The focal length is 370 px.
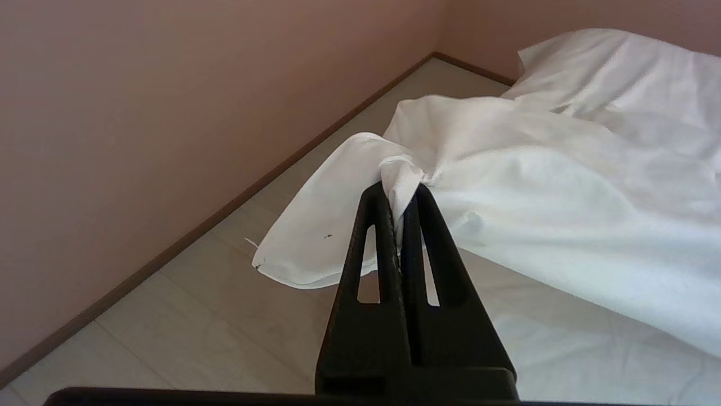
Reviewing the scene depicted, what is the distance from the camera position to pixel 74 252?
0.813 m

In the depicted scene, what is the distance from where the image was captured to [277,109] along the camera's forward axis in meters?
1.187

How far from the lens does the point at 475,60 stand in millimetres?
2230

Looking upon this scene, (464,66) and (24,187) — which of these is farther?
(464,66)

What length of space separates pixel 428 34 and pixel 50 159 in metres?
1.824

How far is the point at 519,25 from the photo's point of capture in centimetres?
203.3

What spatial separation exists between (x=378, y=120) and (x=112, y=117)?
1187 mm

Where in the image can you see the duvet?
(507, 168)

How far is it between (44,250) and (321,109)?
0.945 m

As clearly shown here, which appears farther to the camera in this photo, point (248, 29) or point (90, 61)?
point (248, 29)

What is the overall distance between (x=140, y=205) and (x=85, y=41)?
39.2 centimetres

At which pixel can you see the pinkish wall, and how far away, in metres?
[140, 113], 0.792 metres

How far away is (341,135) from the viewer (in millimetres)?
1580

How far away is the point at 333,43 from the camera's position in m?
1.273

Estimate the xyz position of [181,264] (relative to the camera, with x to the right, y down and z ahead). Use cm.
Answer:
(-54.2, 16.7, 111.5)

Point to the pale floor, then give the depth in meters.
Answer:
[169, 339], 0.963 meters

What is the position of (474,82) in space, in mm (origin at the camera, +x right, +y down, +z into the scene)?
(693, -762, 2204)

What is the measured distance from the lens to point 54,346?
35.11 inches

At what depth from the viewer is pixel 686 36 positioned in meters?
1.700

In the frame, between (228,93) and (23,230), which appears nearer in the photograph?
(23,230)
